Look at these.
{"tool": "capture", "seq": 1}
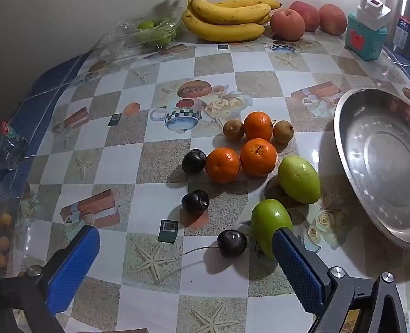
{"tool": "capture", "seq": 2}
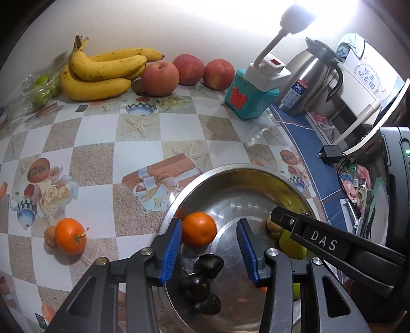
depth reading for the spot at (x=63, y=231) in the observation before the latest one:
0.22 metres
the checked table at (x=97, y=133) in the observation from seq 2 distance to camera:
0.18 metres
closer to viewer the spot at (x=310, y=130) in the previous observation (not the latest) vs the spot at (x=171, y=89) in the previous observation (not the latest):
the spot at (x=310, y=130) in the previous observation (not the latest)
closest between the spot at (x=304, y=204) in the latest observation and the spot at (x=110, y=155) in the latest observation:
the spot at (x=110, y=155) in the latest observation
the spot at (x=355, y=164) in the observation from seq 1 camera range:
0.21 metres
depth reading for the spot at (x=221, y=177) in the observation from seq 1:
0.21 metres
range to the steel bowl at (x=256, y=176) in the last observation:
0.20 metres
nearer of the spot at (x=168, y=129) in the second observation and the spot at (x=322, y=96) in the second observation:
the spot at (x=168, y=129) in the second observation
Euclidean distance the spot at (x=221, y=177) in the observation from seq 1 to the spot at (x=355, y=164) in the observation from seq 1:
0.17 metres
